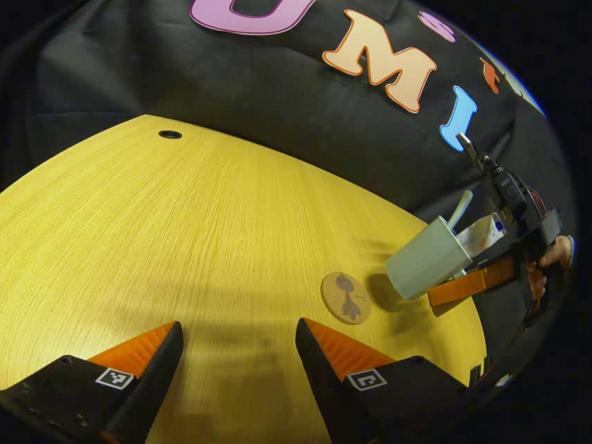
1. Point [143, 361] and point [102, 143]: which one is nearer to the camera?
point [143, 361]
2. The cup near [426, 267] is how far from the camera (cm)?
23.8
3. Can you tell how far point [214, 138] is from the camera (cm)?
47.7
4. Need depth of point [255, 310] from the camera. Answer in cm.
18.8
5. How far is point [169, 230] from where the picture was taken (cm)?
20.8
6. How far away does point [189, 199] sit from the point where this was shot (cm)?
26.2
7. Work out how far point [428, 204] is from the camera's viewpoint. Answer in cm.
81.6
